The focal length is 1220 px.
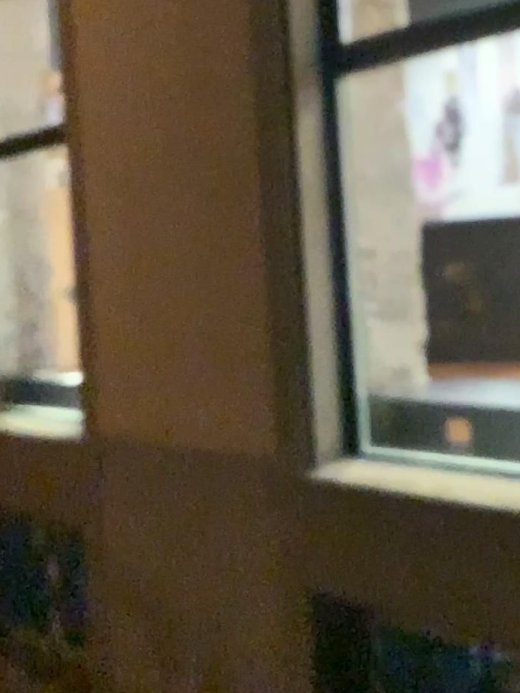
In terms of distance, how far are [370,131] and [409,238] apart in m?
0.48

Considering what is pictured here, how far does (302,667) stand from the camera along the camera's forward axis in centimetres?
418

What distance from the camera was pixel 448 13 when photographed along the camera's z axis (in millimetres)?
3708

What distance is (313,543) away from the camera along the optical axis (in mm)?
4102

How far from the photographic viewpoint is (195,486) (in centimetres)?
467

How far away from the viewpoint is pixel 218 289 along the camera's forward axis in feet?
14.5

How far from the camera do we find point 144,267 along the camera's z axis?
4858 mm

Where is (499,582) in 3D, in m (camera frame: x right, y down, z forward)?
(0.66, 0.65, 3.39)

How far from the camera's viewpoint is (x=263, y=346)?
4.23m

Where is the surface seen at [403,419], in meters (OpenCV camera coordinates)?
(0.49, 0.25, 4.20)

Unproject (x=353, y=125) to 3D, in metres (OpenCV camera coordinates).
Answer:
(0.33, -0.79, 4.32)

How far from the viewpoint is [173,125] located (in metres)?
4.59

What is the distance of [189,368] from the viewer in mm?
4635
